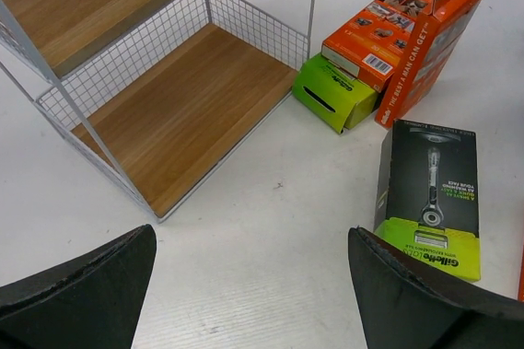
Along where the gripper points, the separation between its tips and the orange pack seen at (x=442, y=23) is 26.2 centimeters.
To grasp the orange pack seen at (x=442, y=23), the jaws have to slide right.
